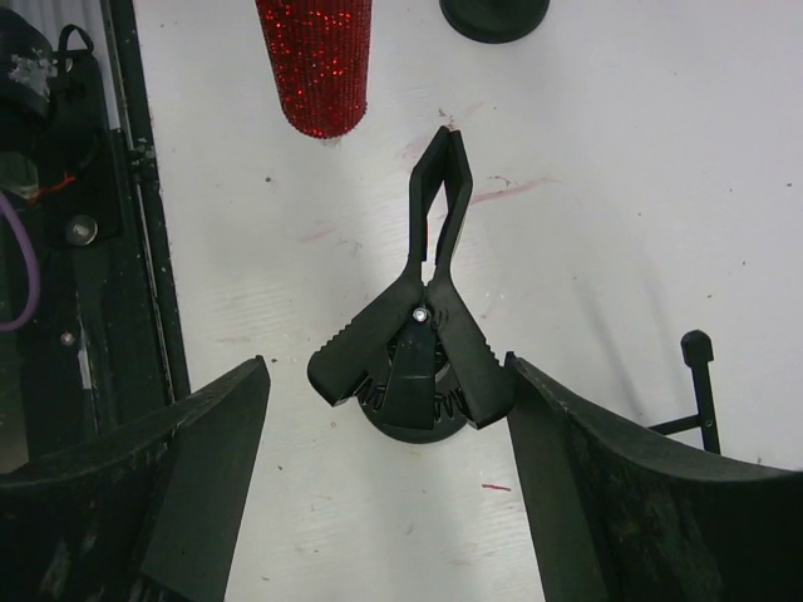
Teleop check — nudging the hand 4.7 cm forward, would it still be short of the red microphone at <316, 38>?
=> Yes
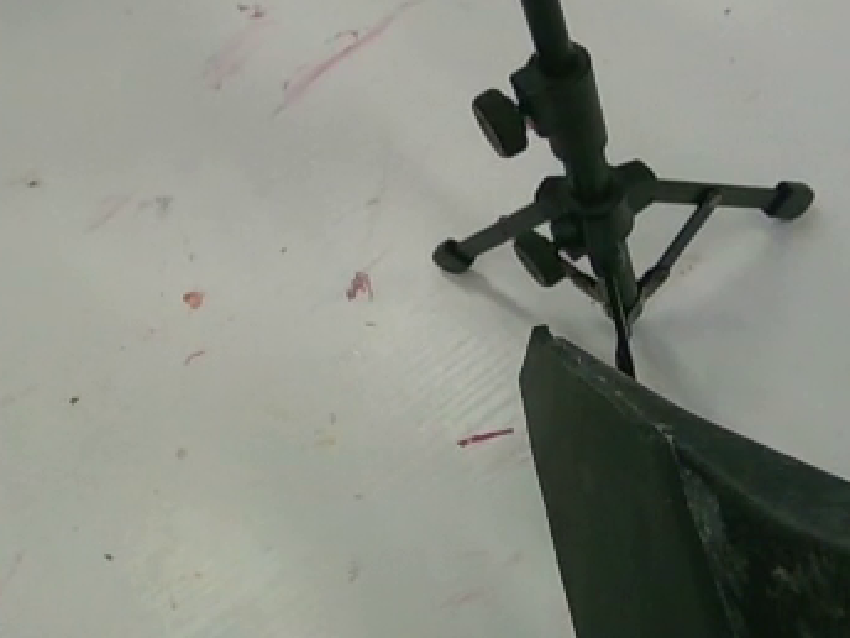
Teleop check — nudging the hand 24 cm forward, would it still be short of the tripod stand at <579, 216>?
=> No
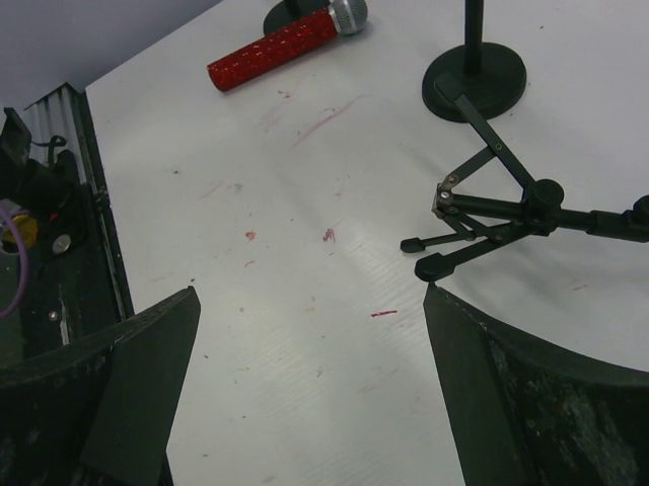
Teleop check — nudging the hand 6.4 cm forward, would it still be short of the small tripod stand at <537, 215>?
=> Yes
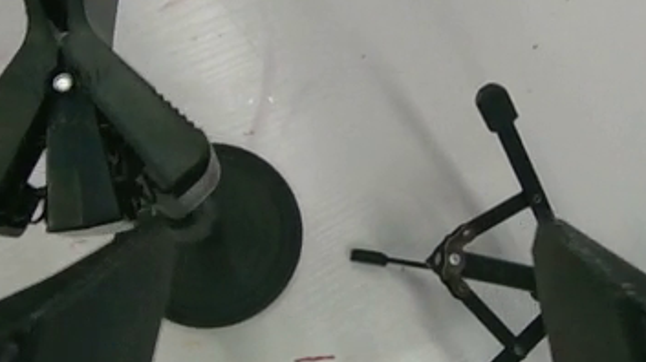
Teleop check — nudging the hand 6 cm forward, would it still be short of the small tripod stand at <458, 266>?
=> Yes
